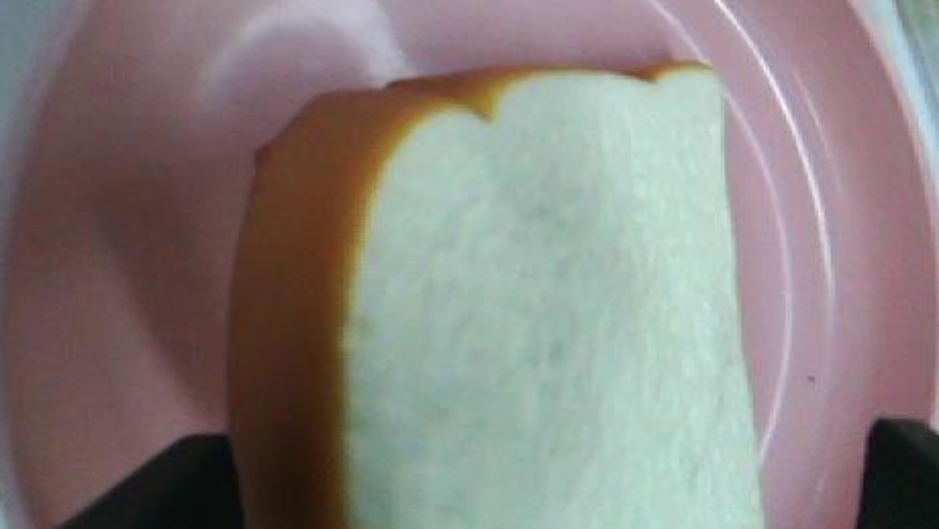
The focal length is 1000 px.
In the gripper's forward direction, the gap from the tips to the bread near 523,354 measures 1.3 inches.
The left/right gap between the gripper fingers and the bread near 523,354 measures 0.1 inches left.
